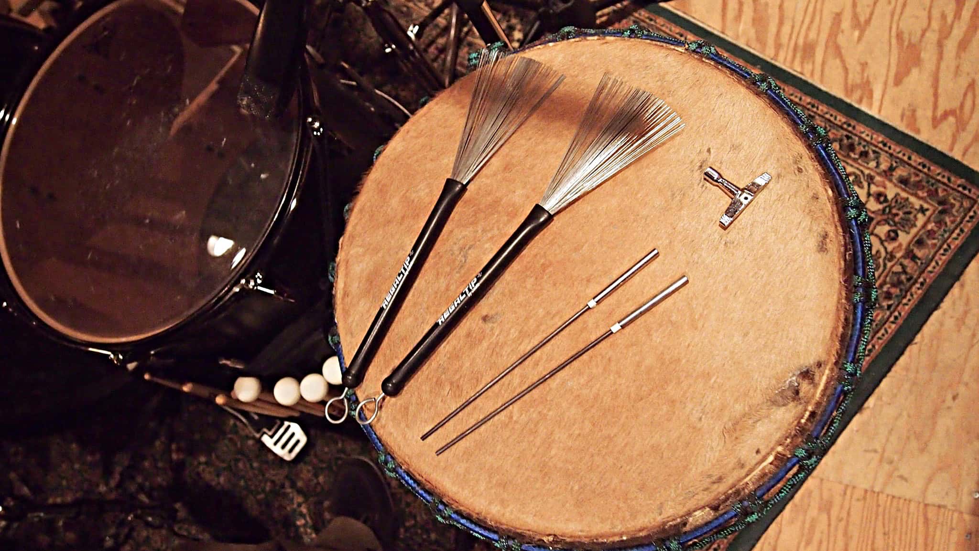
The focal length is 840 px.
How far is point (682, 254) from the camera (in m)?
0.66
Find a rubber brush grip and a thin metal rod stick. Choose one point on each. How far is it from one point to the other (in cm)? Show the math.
Rubber brush grip: at (404, 282), depth ≈ 68.7 cm
Thin metal rod stick: at (570, 360), depth ≈ 66.7 cm
Offset in the image plane ≈ 14.7 cm
Depth offset = 68.7 − 66.7 = 2.0 cm
Straight-line distance = √(offset in the image plane² + depth offset²) = √(14.7² + 2.0²) = 14.8 cm
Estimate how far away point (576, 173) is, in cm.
67.9
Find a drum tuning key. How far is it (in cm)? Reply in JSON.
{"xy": [736, 194], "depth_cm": 64.7}
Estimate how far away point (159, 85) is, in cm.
81.2
